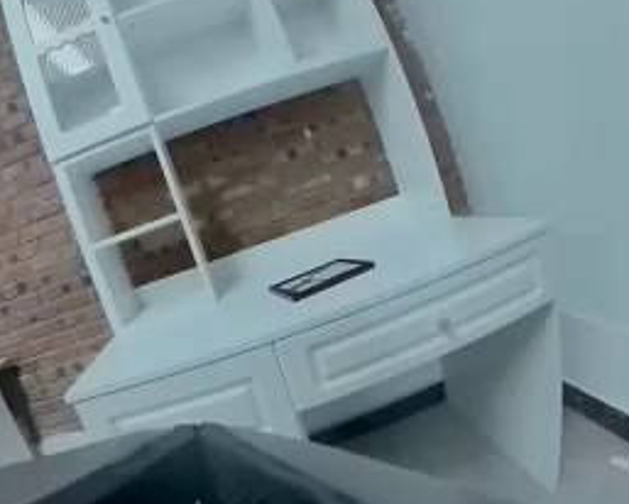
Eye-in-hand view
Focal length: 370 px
Question: Find the distance between the spot at [130, 299] and the spot at [341, 218]. (Unit: cm) Answer in JSON.
Answer: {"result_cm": 74.0}

Question: Could you estimate how far the spot at [341, 218] is from the camera? (Unit: cm) Answer in JSON.
Answer: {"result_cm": 127.5}

Question: What distance is the spot at [282, 15] from the camera at? (Unit: cm) Answer in JSON.
Answer: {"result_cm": 113.3}

Question: Tell me the distance from the viewpoint to the spot at [476, 343]. (Unit: cm) Answer in JSON.
Answer: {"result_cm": 117.9}

Question: how far away is the spot at [13, 206] from the spot at [260, 245]
(Unit: cm) Answer in JSON.
Answer: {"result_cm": 90.7}

